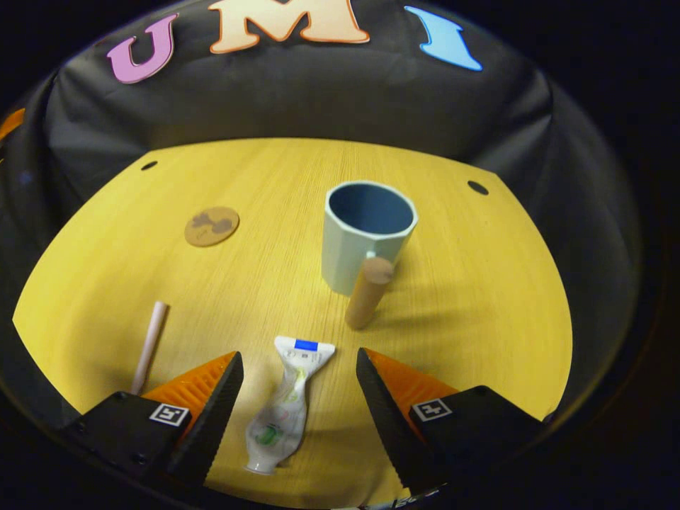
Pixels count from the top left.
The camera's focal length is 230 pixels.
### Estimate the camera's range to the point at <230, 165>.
40.2 centimeters

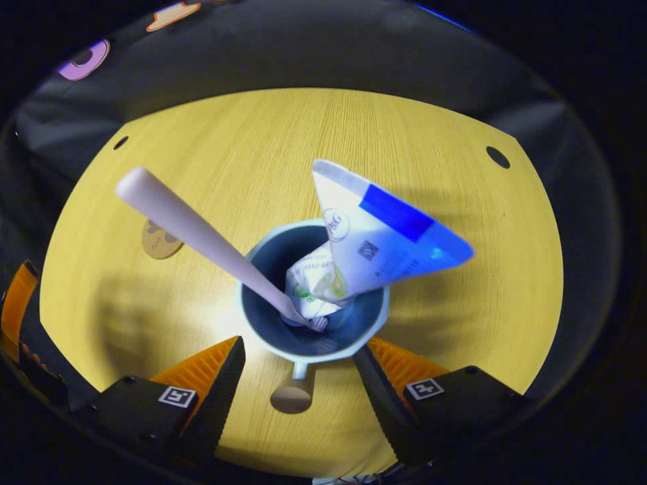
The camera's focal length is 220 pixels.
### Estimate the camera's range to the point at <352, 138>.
27.7 centimeters

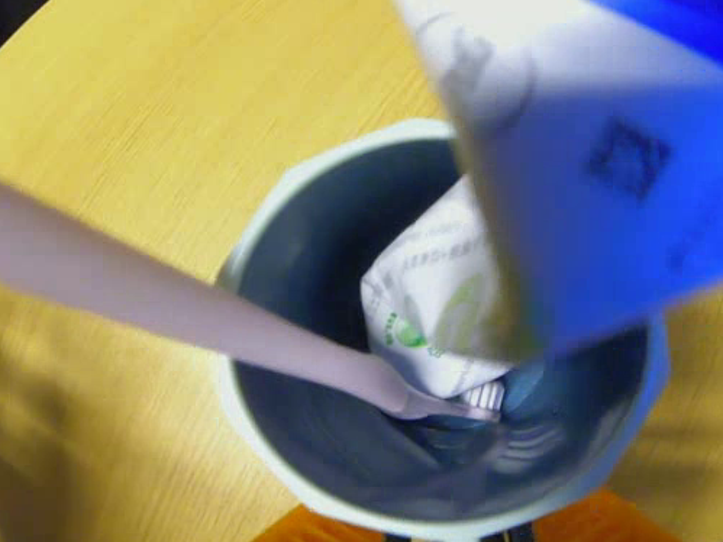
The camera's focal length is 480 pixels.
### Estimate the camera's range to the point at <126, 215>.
26.6 centimeters

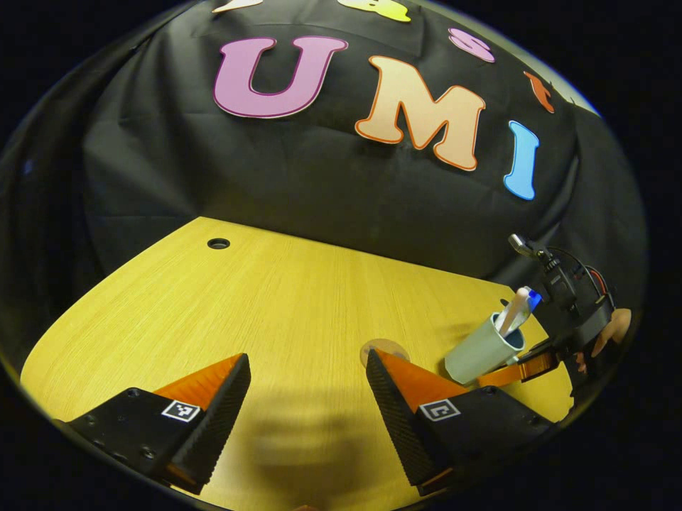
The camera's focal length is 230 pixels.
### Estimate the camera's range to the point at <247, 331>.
28.4 centimeters

